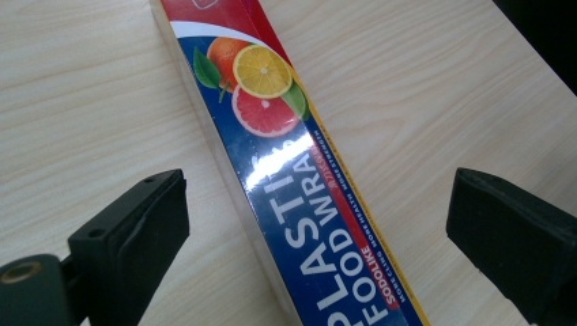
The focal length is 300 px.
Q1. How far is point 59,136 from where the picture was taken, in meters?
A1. Roughly 0.165 m.

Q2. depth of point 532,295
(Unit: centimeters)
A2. The depth is 6.8 cm.

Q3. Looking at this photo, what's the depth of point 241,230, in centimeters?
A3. Approximately 17.2 cm.

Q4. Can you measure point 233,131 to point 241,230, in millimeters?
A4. About 66 mm, straight-line.

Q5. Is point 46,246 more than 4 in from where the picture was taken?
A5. Yes

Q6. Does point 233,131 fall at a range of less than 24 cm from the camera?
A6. Yes

